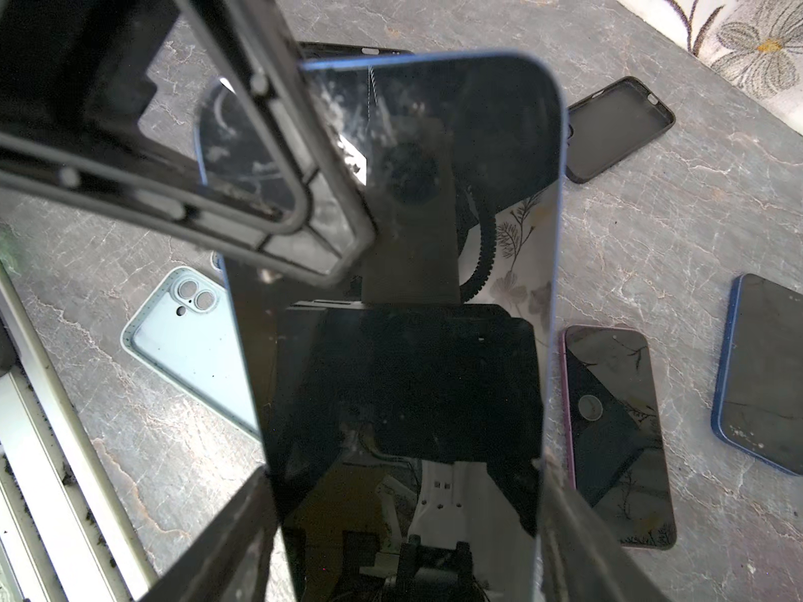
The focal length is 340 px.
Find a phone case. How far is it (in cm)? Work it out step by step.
Position in the image: (621, 117)
Opposite edges: (589, 95), (627, 155)
Size in pixels = sqrt((627 - 589)^2 + (155 - 95)^2) = 71 px
Actual size: about 7.8 cm
Distance from the camera = focal length * actual size / size in pixels = 340 * 7.8 / 71 = 37.4 cm
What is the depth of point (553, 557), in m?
0.083
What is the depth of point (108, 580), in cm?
22.1
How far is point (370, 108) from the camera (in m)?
0.068
